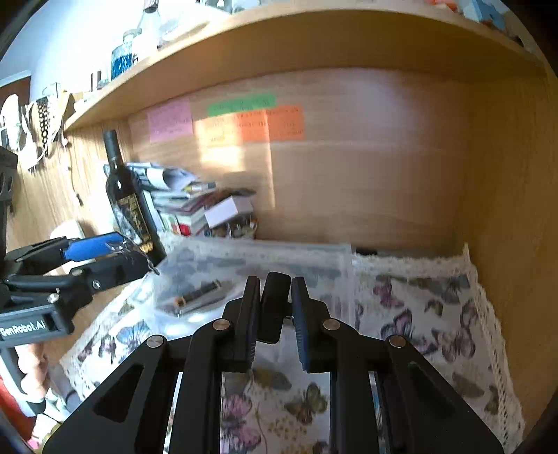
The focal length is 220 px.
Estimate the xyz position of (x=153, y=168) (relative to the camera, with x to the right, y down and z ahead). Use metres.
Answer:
(-0.217, -0.114, 0.335)

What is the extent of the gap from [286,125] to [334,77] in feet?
0.41

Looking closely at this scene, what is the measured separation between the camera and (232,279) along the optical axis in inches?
13.59

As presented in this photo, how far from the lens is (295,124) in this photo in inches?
13.37

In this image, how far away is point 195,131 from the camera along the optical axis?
40.3cm

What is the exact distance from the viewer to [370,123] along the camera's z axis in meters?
0.29

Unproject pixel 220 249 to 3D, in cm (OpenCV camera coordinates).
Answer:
(-9.8, 3.2, 38.5)

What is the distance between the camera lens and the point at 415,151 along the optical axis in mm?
287

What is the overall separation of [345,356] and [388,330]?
217 millimetres

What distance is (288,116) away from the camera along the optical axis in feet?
1.10

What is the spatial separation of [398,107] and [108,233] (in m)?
0.42

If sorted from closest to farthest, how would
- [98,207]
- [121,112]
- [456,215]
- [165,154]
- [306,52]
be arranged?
[306,52]
[456,215]
[121,112]
[98,207]
[165,154]

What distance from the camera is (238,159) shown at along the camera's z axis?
40.8cm

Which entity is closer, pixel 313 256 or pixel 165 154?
pixel 313 256

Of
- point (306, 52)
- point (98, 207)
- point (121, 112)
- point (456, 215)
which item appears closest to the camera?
point (306, 52)

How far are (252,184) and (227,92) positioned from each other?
0.635ft

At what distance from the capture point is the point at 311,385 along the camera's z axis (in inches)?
7.09

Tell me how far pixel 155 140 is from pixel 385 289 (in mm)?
580

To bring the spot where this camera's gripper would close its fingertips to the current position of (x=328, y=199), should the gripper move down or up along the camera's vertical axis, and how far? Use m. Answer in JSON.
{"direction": "up", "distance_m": 0.097}

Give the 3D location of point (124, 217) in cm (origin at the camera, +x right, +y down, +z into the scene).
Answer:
(-26.8, -2.6, 31.9)

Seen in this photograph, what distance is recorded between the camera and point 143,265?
120 mm

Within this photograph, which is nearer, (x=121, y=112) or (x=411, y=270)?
(x=411, y=270)

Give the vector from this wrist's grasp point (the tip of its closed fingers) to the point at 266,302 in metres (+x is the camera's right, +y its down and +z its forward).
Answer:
(-0.005, 0.001, -0.018)

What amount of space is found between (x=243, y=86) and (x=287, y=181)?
0.664ft

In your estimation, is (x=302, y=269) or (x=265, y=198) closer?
(x=302, y=269)

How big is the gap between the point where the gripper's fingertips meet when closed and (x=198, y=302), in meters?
0.21

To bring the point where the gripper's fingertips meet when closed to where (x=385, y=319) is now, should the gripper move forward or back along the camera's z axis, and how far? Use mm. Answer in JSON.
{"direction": "forward", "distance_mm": 109}
